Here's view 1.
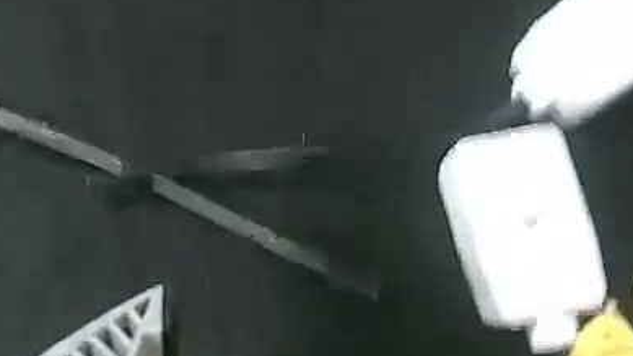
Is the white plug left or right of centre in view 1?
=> right
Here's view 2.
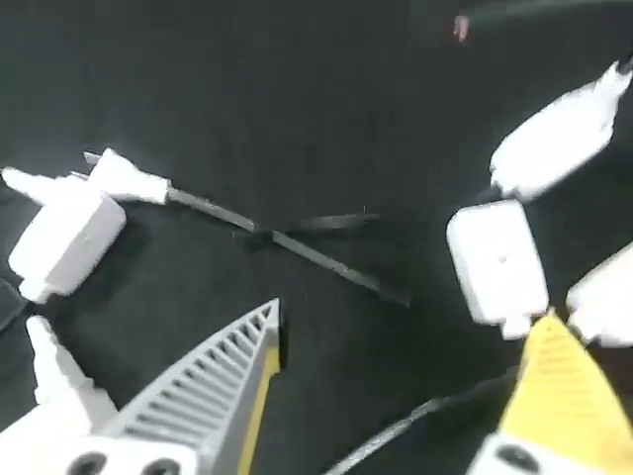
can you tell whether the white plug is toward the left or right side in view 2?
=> right
